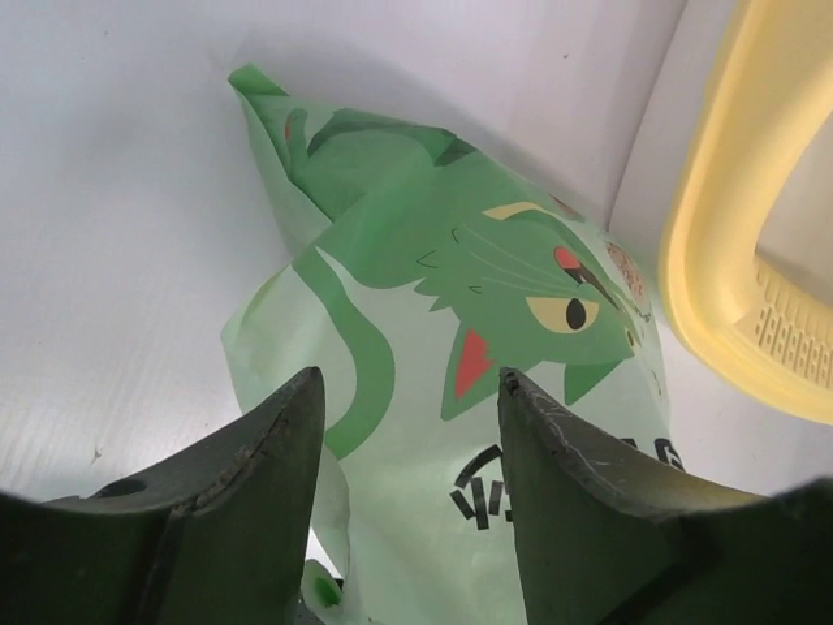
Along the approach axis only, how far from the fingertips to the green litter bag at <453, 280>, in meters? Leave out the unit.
0.06
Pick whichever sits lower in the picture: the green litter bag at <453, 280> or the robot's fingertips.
the robot's fingertips
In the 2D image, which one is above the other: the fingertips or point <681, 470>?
the fingertips
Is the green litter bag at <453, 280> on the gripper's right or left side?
right
